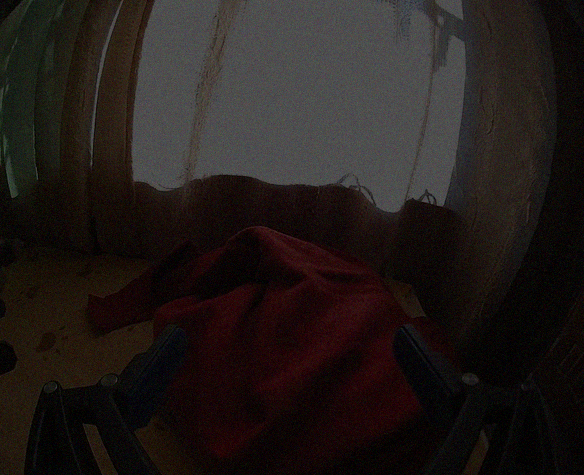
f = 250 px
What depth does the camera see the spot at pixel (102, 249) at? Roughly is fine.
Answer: Around 40 centimetres.
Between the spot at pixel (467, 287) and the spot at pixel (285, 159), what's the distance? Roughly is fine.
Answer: Around 40 centimetres.
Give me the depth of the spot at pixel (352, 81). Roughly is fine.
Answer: Around 31 centimetres.
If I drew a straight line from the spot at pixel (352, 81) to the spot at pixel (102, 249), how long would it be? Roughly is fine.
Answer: Around 55 centimetres.
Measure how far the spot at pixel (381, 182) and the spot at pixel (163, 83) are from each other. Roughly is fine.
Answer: Around 38 centimetres.
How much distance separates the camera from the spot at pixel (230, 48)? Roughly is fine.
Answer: Around 28 centimetres.
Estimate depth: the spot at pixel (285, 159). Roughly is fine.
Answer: Around 36 centimetres.
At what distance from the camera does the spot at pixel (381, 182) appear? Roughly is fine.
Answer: Around 37 centimetres.
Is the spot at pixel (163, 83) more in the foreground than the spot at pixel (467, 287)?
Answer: Yes.
